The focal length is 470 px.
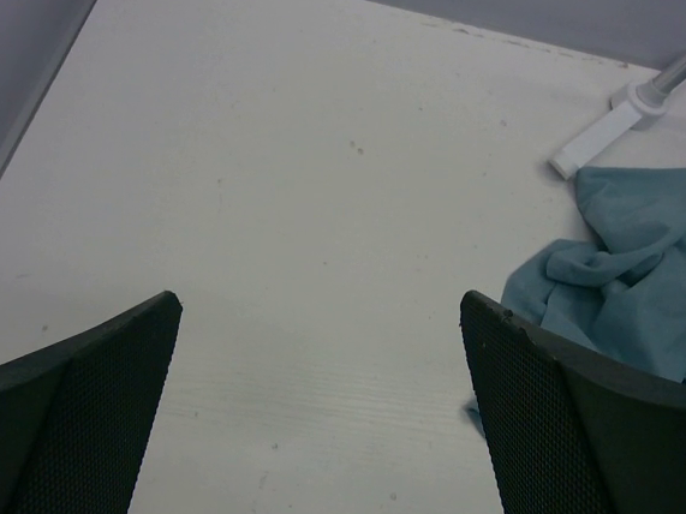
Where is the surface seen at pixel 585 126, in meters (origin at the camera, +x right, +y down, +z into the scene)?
(0.289, -0.155, 0.552)

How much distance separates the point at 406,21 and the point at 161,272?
431mm

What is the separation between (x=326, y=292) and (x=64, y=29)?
15.67 inches

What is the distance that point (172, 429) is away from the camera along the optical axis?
1.084 feet

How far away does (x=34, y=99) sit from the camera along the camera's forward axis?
0.435 meters

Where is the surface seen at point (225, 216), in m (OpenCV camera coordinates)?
(-0.104, -0.036, 0.412)

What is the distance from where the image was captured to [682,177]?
1.713 feet

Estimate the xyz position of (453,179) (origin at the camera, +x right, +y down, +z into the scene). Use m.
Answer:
(0.113, -0.079, 0.478)

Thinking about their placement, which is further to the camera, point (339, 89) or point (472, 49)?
point (472, 49)

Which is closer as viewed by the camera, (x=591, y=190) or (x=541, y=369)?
(x=541, y=369)

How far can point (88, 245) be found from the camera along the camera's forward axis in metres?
0.378

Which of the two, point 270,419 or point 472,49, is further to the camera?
point 472,49

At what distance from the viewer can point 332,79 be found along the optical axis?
510 mm

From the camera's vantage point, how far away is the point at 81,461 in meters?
0.091

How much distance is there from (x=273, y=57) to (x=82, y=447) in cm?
49.1

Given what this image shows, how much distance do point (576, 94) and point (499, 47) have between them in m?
0.112

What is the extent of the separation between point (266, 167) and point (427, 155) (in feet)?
0.549

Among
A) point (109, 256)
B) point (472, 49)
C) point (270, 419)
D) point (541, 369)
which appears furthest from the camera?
point (472, 49)

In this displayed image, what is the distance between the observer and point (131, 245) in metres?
0.385

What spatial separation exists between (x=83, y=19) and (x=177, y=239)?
290mm

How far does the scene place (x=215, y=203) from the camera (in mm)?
416

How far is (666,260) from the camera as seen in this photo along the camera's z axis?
39.5 cm

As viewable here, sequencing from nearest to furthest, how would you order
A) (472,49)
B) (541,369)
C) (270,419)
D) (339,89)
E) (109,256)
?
1. (541,369)
2. (270,419)
3. (109,256)
4. (339,89)
5. (472,49)
